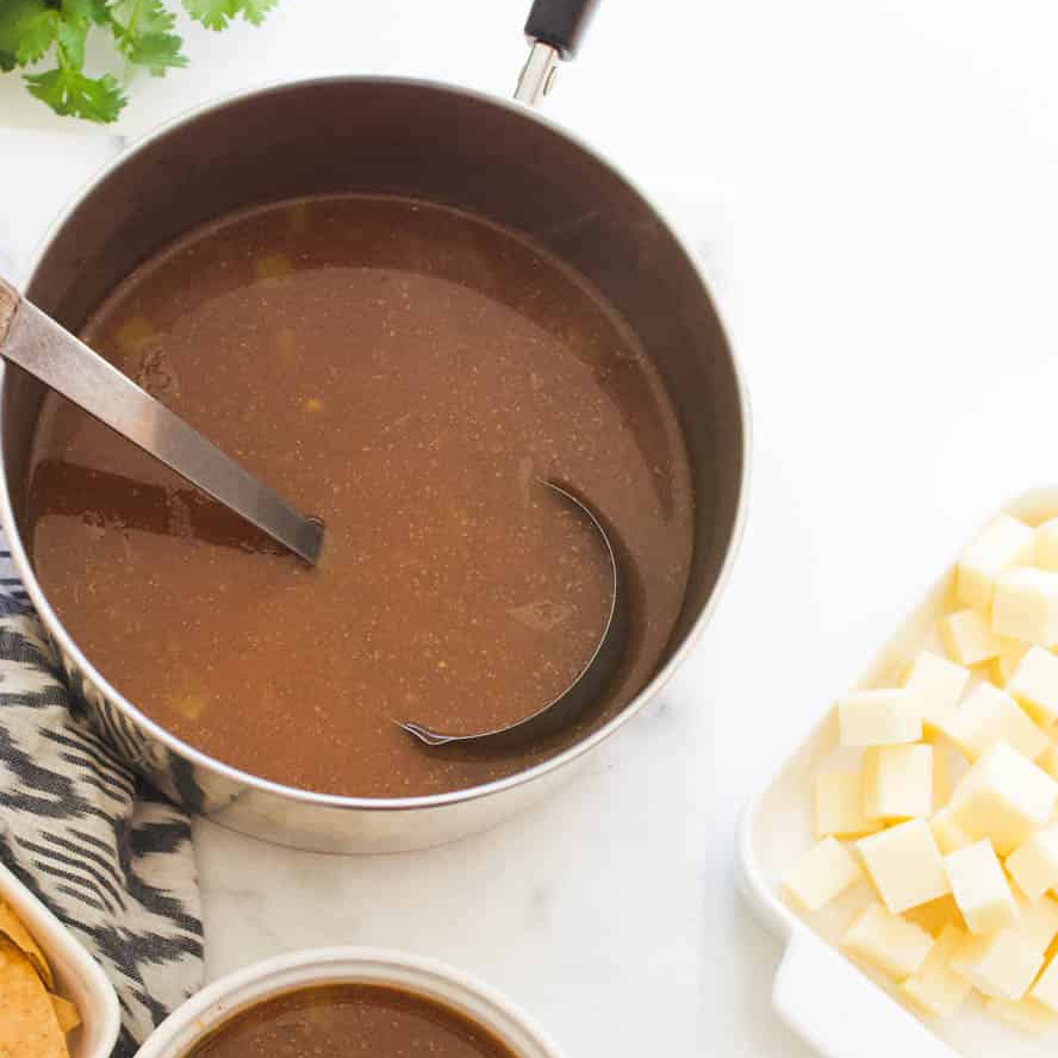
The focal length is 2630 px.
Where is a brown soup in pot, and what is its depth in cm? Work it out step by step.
Position in the image: (398, 483)
Endpoints: (32, 560), (674, 431)
Size in the image = √((674 - 32)² + (560 - 431)²) = 655 px
True size ≈ 17.7 cm
Depth = focal length · true size / size in the image = 2630 · 17.7 / 655 = 71.1 cm
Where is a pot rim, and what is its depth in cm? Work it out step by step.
Position in the image: (322, 794)
Endpoints: (205, 105), (514, 788)
Size in the image = √((514 - 205)² + (788 - 105)²) = 750 px
True size ≈ 18.3 cm
Depth = focal length · true size / size in the image = 2630 · 18.3 / 750 = 64.2 cm
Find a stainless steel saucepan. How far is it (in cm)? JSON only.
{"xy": [446, 172], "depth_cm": 73.7}
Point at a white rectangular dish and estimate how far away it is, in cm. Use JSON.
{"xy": [62, 952], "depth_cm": 68.8}
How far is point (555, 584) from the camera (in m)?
0.70
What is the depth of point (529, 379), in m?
0.73
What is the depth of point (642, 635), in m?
0.71
